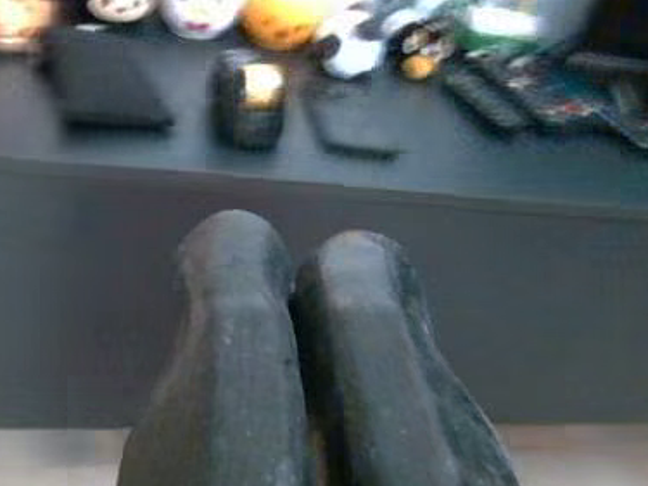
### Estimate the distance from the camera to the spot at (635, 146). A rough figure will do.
around 871 mm

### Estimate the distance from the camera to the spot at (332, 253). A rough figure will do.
around 91 mm

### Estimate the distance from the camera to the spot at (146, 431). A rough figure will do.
around 68 mm

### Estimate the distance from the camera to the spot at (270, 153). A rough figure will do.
around 646 mm

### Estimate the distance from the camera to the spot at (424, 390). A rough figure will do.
around 67 mm

